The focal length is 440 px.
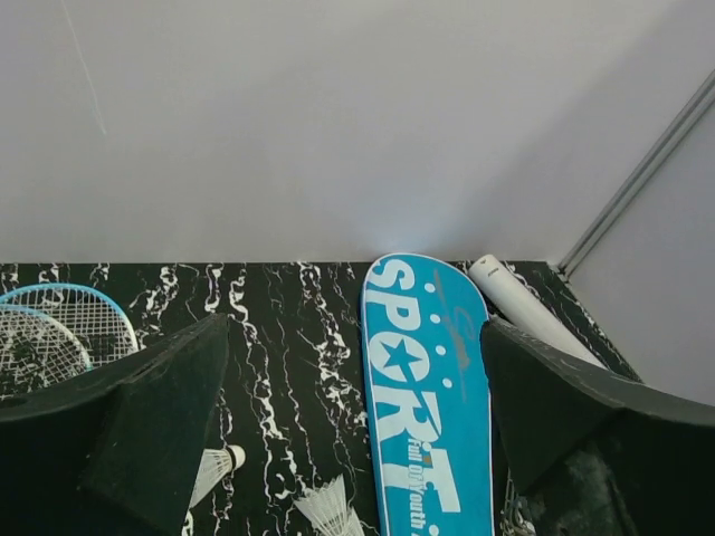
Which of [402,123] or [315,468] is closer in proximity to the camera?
[315,468]

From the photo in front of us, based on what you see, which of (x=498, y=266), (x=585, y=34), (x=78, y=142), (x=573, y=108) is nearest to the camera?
(x=78, y=142)

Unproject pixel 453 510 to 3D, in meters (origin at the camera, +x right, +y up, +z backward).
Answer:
(0.117, -0.298, -0.539)

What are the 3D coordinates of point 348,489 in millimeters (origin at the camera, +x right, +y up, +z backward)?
(-14, -271, -538)

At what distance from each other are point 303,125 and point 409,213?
10.73 inches

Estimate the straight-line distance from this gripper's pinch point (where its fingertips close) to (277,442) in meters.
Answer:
0.464

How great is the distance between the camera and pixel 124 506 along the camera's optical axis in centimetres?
8.5

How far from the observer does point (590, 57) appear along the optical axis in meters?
0.660

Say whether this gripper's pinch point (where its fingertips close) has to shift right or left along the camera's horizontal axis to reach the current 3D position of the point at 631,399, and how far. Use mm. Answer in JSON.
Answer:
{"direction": "right", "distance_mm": 52}

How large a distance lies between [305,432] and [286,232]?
1.097ft

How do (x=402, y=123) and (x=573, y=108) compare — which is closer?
(x=402, y=123)

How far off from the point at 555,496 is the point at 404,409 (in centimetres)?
55.4

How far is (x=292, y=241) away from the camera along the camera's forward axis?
0.768m

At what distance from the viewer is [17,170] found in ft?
1.794

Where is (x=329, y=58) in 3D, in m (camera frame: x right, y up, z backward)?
(-0.039, 0.273, -0.554)

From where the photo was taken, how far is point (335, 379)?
2.125 feet

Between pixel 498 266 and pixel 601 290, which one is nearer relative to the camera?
pixel 498 266

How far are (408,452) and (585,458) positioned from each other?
53.9 centimetres

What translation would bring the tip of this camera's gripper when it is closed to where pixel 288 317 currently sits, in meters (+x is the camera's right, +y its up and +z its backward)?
(-0.112, -0.055, -0.557)

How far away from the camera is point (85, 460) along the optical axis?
73 mm

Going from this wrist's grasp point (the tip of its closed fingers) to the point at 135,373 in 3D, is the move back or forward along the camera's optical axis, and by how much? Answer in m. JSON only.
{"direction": "back", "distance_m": 0.056}

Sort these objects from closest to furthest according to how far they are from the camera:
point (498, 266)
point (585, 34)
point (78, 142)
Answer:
point (78, 142)
point (585, 34)
point (498, 266)

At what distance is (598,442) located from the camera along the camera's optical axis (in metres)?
0.077

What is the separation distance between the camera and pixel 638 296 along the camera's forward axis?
0.898 metres

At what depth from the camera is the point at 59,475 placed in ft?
0.219

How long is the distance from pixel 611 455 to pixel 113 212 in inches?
27.31

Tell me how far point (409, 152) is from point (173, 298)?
17.17 inches
